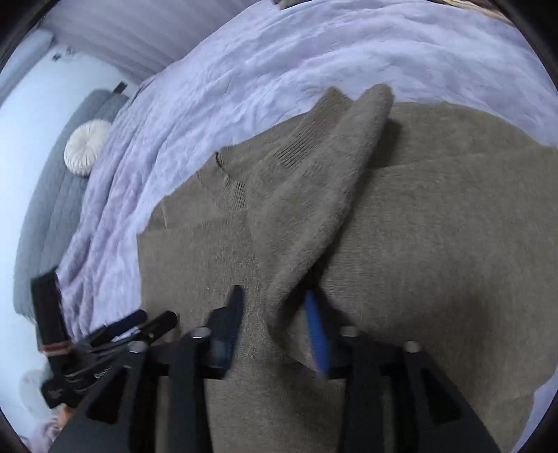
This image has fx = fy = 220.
I want to know how far point x=435, y=142 is from the camera.
[A] 96 mm [B] 346 mm [C] 657 mm [D] 182 mm

A

Compute the norm of the vector from point x=435, y=142 to point x=359, y=252.
[A] 42 mm [B] 89 mm

B

From the camera, how far is point x=231, y=266?
[A] 170 mm [B] 294 mm

A

Going by depth from the camera, is point x=93, y=201 the nearer one relative to point x=264, y=362?
[A] No [B] Yes

A

What's the 3D distance point x=231, y=266 to point x=139, y=247?
[A] 207 mm [B] 117 mm [C] 369 mm

A

How much distance separates the camera from point x=139, y=247?
[A] 457 mm [B] 284 mm

B

